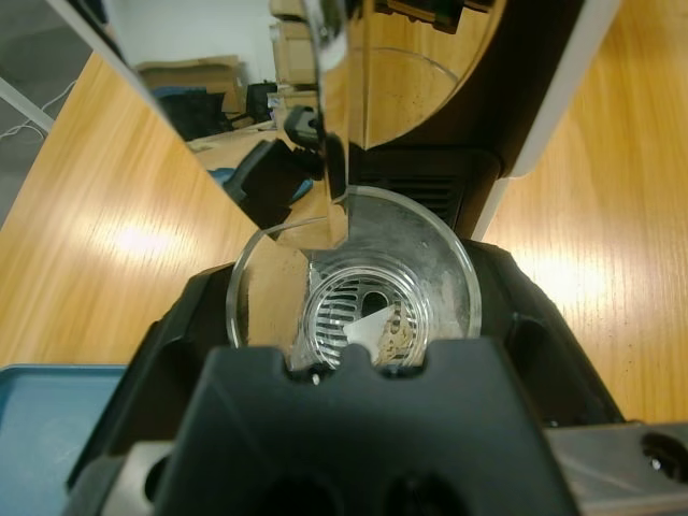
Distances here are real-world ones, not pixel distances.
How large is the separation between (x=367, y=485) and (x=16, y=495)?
1.005ft

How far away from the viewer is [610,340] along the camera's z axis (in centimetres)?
17.3

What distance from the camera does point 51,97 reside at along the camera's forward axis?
1.648 m

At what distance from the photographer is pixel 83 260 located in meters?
0.258

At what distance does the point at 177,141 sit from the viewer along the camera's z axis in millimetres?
281

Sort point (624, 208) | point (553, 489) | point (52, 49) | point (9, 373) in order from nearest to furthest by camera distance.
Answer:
1. point (553, 489)
2. point (624, 208)
3. point (9, 373)
4. point (52, 49)

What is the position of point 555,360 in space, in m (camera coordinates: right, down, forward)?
(0.047, 0.019, 0.073)

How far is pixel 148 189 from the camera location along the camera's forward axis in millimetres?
269

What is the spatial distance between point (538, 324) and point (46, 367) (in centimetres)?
29.9

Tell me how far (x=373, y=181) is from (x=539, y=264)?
0.143 m

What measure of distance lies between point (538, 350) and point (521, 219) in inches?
5.85

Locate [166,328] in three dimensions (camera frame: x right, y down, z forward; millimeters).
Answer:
(-47, 13, 81)

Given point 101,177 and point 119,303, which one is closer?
point 119,303

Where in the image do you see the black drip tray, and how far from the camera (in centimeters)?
(449, 187), 9.7 centimeters

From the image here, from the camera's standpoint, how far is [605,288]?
0.594 feet

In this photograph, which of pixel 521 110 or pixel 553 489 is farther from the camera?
pixel 521 110

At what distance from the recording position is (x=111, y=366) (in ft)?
0.689

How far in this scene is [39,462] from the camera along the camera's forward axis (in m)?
0.207

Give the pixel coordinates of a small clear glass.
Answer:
[355,285]
